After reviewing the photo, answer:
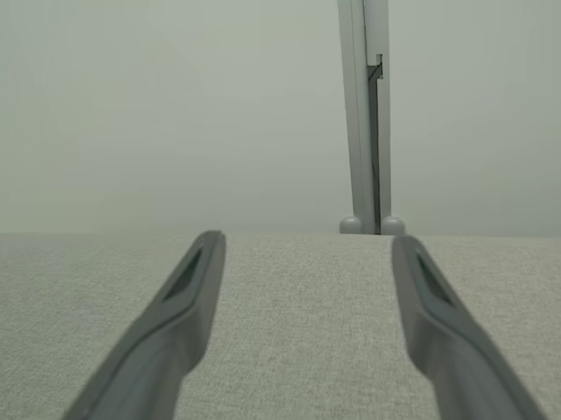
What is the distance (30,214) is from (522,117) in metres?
0.969

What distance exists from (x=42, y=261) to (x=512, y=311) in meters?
0.446

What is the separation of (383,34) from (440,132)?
163 millimetres

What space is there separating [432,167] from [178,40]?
1.447 feet

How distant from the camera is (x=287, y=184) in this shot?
0.730 m

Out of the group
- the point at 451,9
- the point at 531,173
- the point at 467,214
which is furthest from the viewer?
the point at 467,214

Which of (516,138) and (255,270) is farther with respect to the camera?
(516,138)

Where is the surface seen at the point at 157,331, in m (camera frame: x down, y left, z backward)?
(0.022, 0.022, -0.078)

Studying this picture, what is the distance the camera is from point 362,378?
0.241m

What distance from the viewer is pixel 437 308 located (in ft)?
0.257

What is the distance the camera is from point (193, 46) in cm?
67.4

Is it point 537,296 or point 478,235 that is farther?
point 478,235

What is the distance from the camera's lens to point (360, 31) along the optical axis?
0.596 metres

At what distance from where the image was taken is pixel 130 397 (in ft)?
0.215

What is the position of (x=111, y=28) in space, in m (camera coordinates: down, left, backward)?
(-0.292, 0.270, -0.703)

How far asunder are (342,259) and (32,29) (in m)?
0.698

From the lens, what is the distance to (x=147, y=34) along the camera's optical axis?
68.9 cm

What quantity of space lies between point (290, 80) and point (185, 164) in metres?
0.251

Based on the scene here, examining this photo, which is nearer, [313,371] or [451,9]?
[313,371]

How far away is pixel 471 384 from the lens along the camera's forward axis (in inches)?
2.52

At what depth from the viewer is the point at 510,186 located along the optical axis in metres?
0.614

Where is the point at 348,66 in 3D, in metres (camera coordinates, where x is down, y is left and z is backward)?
(-0.210, -0.099, -0.619)

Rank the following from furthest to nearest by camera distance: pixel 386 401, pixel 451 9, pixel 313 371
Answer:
pixel 451 9 → pixel 313 371 → pixel 386 401
